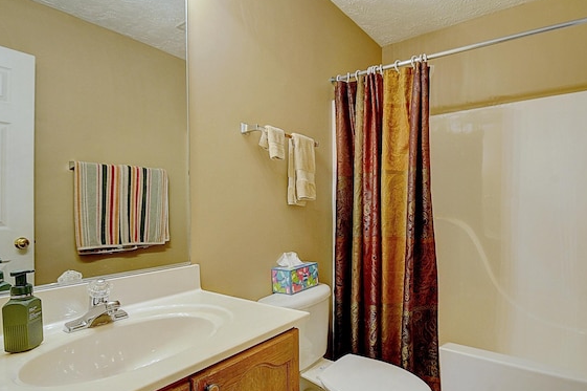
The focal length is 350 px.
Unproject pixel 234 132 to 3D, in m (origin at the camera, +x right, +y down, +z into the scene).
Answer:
(-0.25, -0.26, 1.50)

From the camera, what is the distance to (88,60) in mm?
1085

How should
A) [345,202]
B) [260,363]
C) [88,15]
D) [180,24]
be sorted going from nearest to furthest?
[260,363]
[88,15]
[180,24]
[345,202]

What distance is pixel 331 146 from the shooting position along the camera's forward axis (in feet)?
7.08

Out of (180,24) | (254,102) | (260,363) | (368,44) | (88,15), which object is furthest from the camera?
(368,44)

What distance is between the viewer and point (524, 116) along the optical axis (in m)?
2.03

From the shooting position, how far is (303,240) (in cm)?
192

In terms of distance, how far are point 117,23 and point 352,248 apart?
4.94 feet

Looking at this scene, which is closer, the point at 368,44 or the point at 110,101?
the point at 110,101

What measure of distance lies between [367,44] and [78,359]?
98.3 inches

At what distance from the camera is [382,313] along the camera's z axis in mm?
1853

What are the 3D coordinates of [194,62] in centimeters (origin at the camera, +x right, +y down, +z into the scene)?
(-37, -50, 136)

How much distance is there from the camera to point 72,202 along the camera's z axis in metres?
1.04

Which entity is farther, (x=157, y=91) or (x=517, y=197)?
(x=517, y=197)

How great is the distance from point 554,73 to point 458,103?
1.80 feet

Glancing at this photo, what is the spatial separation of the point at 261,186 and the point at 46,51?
2.94 feet

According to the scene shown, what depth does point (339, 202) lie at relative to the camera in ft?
6.70

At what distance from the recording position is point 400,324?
1.83 metres

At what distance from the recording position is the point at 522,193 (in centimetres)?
202

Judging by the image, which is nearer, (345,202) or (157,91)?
(157,91)

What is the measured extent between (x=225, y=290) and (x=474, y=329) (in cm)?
158

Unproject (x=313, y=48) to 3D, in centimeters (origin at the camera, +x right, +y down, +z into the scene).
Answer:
(12, -83, 201)

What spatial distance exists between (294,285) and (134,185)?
2.71 ft
